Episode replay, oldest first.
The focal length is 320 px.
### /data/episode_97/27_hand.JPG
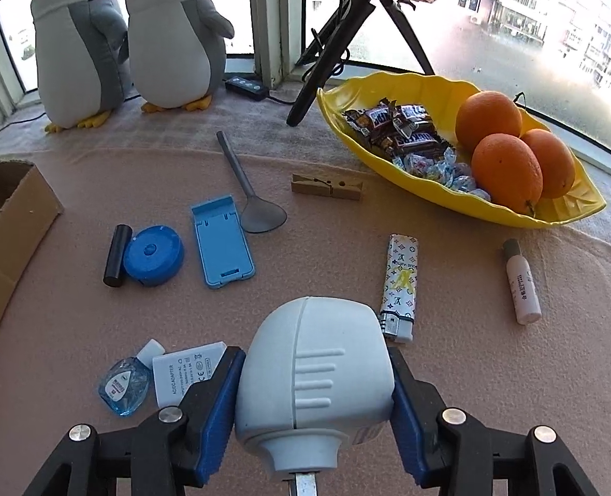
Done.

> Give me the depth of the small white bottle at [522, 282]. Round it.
20 cm, roughly.
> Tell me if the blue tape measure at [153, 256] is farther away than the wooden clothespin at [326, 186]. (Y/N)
N.
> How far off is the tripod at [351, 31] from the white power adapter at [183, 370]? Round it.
Somewhere around 32 cm.
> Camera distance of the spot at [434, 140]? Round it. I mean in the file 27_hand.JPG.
That's 29 cm.
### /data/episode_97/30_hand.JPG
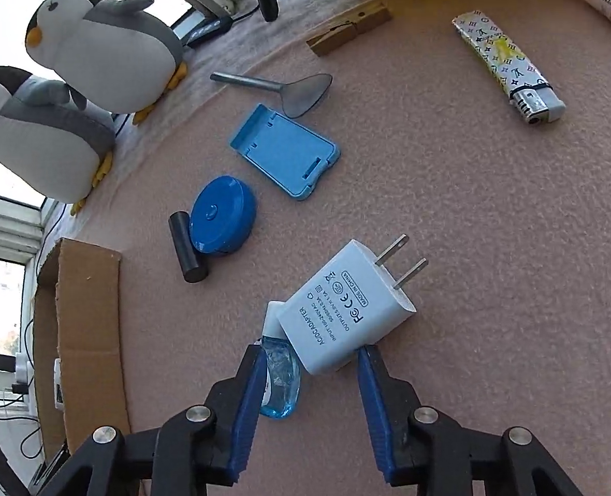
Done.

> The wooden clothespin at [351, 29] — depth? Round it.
17 cm.
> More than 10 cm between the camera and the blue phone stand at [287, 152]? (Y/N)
Y.
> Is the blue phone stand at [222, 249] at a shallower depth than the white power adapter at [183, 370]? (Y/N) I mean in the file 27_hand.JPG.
N.
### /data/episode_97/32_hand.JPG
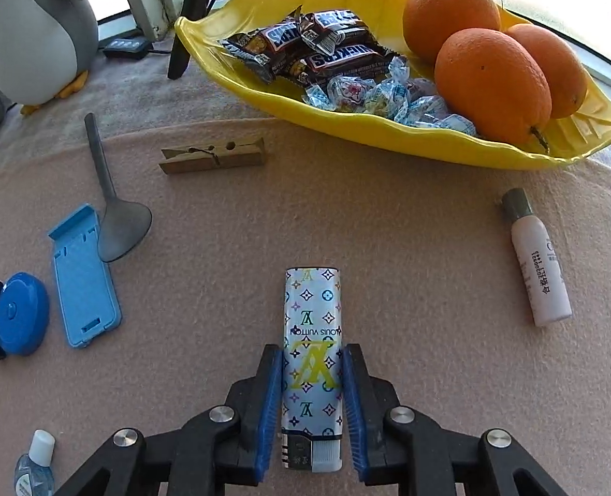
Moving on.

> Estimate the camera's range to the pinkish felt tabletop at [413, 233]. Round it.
Roughly 15 cm.
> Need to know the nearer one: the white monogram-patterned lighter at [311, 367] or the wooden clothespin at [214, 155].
That would be the white monogram-patterned lighter.
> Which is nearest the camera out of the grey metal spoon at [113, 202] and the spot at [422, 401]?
The spot at [422, 401] is in front.
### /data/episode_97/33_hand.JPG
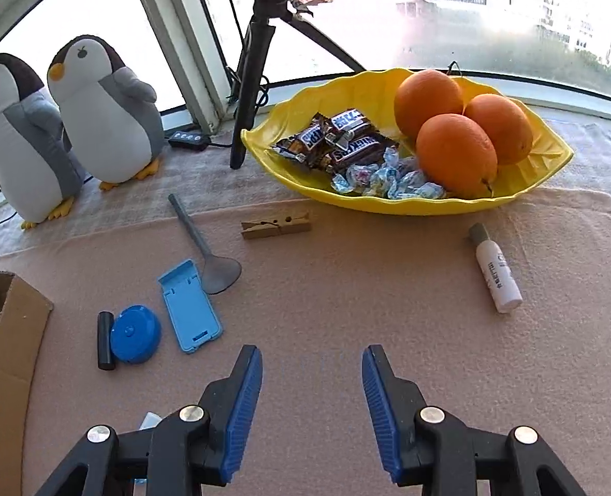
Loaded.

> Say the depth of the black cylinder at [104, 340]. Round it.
Around 23 cm.
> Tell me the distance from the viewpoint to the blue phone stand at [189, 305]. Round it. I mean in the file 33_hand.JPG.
Around 25 cm.
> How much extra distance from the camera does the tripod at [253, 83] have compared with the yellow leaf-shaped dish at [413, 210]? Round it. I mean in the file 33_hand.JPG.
I'd say 7 cm.
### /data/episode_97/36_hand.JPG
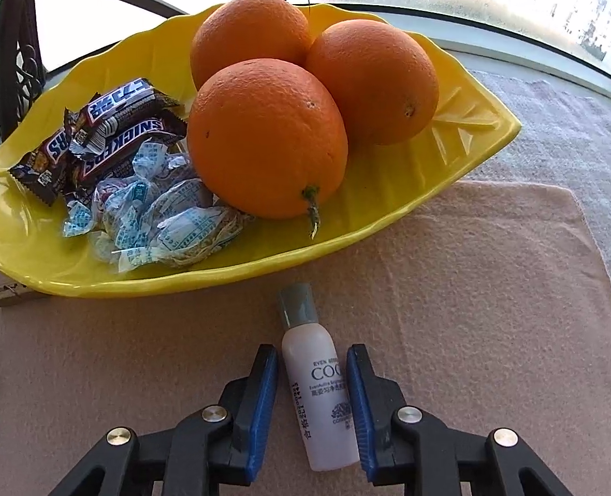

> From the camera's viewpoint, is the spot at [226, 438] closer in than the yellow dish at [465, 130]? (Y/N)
Y.
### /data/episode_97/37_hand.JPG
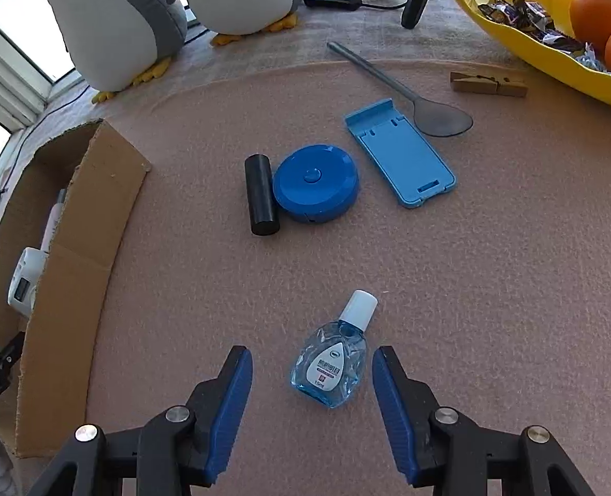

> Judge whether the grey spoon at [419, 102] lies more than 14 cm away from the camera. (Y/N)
Y.
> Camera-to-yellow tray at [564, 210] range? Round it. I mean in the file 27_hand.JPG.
Maybe 25 cm.
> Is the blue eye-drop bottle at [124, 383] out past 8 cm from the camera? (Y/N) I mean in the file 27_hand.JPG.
Y.
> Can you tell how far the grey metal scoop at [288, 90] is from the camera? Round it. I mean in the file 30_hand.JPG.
About 19 cm from the camera.
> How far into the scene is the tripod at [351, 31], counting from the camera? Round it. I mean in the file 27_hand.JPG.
Roughly 26 cm.
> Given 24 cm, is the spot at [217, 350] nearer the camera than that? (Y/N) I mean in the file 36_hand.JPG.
Y.
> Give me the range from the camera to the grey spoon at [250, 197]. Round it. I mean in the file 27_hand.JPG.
Estimated at 26 cm.
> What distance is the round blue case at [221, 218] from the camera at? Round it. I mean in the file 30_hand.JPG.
18 cm.
